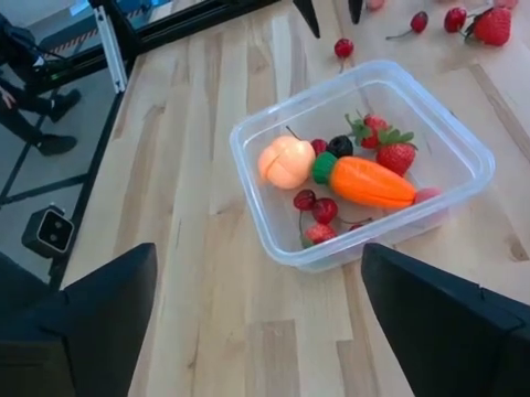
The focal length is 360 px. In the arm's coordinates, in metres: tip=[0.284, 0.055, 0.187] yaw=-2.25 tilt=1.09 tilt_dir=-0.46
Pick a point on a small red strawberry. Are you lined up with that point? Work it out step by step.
Small red strawberry: pixel (488, 29)
Going straight down, the gripper lands at: (359, 388)
Gap right in the image: about 0.204 m
Gap up in the image: about 0.322 m
Image right, in the arm's axes = (cos(yaw), sin(yaw)) = (cos(-2.25), sin(-2.25)) = (-0.628, -0.778)
Image up, in the arm's axes = (-sin(yaw), cos(yaw)) = (0.778, -0.628)
Move = gap right * image right + gap up * image up = 0.204 * (-0.628, -0.778) + 0.322 * (0.778, -0.628) = (0.122, -0.361) m
New position = tip + move = (0.284, 0.055) + (0.122, -0.361) = (0.406, -0.306) m
Length of the move = sqrt(0.122^2 + (-0.361)^2) = 0.381 m
Lined up (within 0.02 m)? 0.381 >= 0.02, so no
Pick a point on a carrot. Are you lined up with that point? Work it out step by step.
Carrot: pixel (363, 182)
Going straight down, the gripper lands at: (359, 388)
Gap right in the image: about 0.038 m
Gap up in the image: about 0.147 m
Image right, in the arm's axes = (cos(yaw), sin(yaw)) = (cos(-2.25), sin(-2.25)) = (-0.628, -0.778)
Image up, in the arm's axes = (-sin(yaw), cos(yaw)) = (0.778, -0.628)
Move = gap right * image right + gap up * image up = 0.038 * (-0.628, -0.778) + 0.147 * (0.778, -0.628) = (0.091, -0.122) m
New position = tip + move = (0.284, 0.055) + (0.091, -0.122) = (0.375, -0.067) m
Length of the move = sqrt(0.091^2 + (-0.122)^2) = 0.152 m
Lined up (within 0.02 m)? 0.152 >= 0.02, so no
